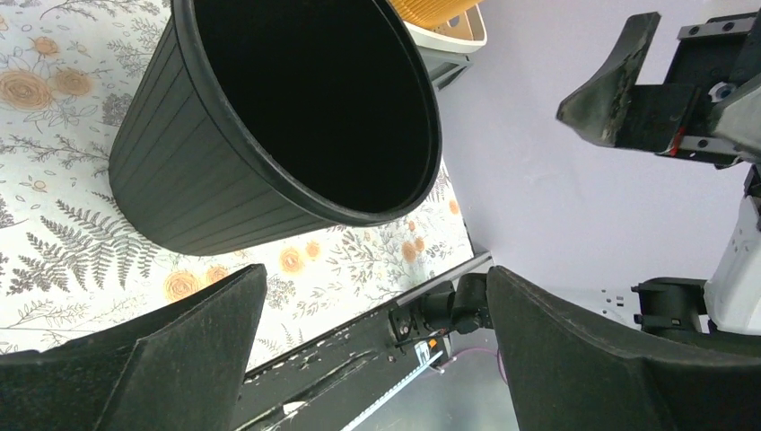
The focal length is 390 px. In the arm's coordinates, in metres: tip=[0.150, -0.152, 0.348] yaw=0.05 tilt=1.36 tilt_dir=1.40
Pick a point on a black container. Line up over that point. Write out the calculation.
Black container: at (278, 143)
Where the gripper would land: (129, 332)
Offset right in the picture ≈ 0.100 m
Offset up in the picture ≈ 0.237 m
Picture right, in the arm's axes = (cos(yaw), sin(yaw)) = (cos(0.05), sin(0.05)) = (0.999, 0.050)
Picture up, in the arm's axes = (-sin(yaw), cos(yaw)) = (-0.050, 0.999)
Move = offset right × picture right + offset up × picture up = 0.100 × (0.999, 0.050) + 0.237 × (-0.050, 0.999) = (0.088, 0.242) m
Target = tip + move = (0.150, -0.152) + (0.088, 0.242) = (0.238, 0.090) m
Length of the move = √(0.088² + 0.242²) = 0.258 m
Lined up before the move (within 0.02 m)? 0.258 ≥ 0.02, so no
